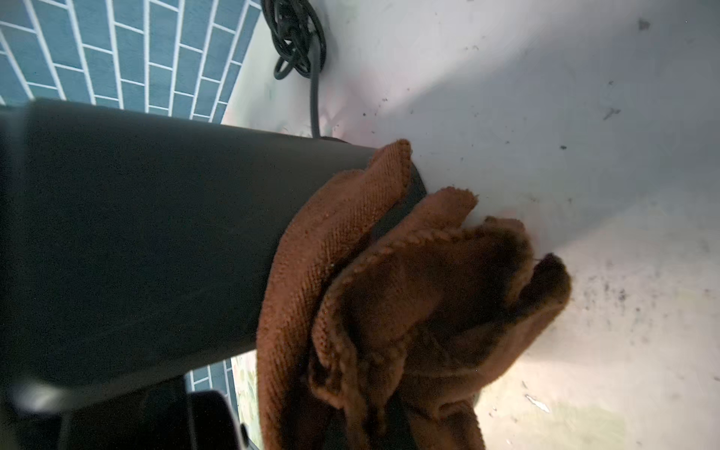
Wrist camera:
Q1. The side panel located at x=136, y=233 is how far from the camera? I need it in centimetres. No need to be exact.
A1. 8 cm

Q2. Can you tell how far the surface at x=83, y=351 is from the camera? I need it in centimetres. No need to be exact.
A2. 7 cm

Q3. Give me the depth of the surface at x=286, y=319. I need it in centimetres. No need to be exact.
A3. 7 cm

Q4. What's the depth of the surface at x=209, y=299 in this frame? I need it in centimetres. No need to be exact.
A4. 9 cm

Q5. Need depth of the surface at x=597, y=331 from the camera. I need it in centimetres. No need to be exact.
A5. 12 cm

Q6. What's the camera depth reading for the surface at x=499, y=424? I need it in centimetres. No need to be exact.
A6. 16 cm

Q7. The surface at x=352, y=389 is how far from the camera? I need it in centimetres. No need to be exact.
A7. 7 cm

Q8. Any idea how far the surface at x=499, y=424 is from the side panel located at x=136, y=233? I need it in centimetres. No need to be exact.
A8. 21 cm

